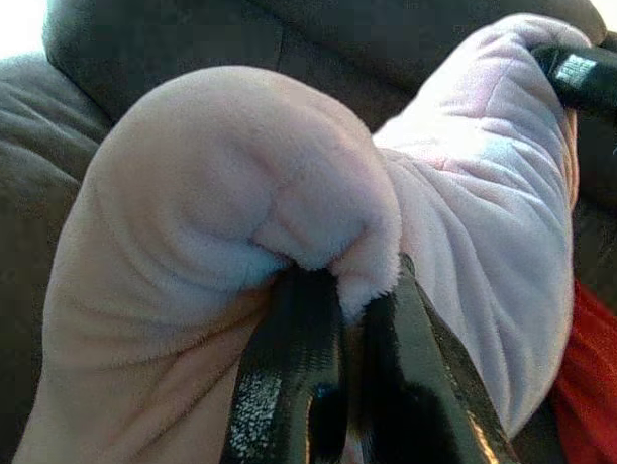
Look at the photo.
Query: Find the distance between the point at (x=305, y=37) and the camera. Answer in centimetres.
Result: 52.8 centimetres
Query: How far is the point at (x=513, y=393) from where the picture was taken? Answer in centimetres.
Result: 12.1 centimetres
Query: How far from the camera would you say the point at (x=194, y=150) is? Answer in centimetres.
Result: 7.0 centimetres
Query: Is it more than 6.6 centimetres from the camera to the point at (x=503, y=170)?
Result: yes
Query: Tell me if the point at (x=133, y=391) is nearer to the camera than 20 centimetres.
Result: yes
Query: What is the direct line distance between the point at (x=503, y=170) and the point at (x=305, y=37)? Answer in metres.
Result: 0.441 metres
